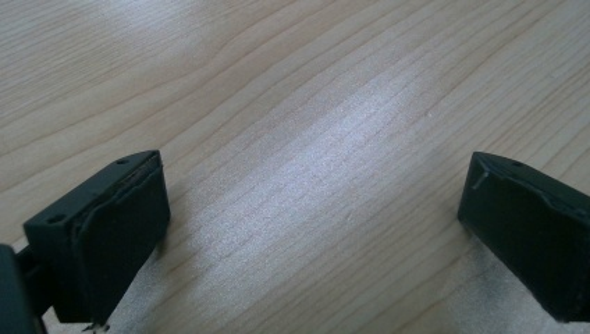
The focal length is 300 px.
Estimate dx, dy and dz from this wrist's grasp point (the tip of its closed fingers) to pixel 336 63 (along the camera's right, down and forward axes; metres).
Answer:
(0.007, -0.044, 0.010)

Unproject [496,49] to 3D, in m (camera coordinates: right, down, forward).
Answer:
(0.085, -0.050, 0.126)

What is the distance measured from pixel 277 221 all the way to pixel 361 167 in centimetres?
3.4

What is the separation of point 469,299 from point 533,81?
91 mm

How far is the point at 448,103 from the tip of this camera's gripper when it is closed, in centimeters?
5.6

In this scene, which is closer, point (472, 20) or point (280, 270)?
point (280, 270)

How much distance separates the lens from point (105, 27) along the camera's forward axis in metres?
0.127

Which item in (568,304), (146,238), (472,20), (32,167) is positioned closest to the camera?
(568,304)

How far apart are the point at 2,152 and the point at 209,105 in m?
0.072

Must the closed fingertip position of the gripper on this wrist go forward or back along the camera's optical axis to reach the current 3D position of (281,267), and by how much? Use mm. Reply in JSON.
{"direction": "back", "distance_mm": 20}

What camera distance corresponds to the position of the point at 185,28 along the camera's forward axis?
5.01 inches

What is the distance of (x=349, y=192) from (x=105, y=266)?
0.231ft

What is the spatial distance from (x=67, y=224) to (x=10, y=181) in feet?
0.237

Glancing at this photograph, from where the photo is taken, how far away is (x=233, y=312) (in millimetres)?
87

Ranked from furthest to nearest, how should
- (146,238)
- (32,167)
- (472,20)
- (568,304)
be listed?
(472,20), (32,167), (146,238), (568,304)

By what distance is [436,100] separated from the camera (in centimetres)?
11.6

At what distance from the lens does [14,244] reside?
0.093 metres

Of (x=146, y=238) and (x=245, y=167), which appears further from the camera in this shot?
(x=245, y=167)

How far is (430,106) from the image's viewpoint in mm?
115

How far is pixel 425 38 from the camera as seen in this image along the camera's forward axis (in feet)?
0.419

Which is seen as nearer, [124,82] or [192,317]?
[192,317]

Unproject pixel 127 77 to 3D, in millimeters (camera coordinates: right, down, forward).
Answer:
(-65, -35, 117)

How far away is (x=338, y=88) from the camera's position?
11.7 centimetres

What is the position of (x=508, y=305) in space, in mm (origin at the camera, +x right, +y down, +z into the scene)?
(63, 41, 88)

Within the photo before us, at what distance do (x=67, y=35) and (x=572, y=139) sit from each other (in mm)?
202

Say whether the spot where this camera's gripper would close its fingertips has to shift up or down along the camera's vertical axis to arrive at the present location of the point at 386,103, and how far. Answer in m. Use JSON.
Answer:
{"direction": "up", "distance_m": 0.026}

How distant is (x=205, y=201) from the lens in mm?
99
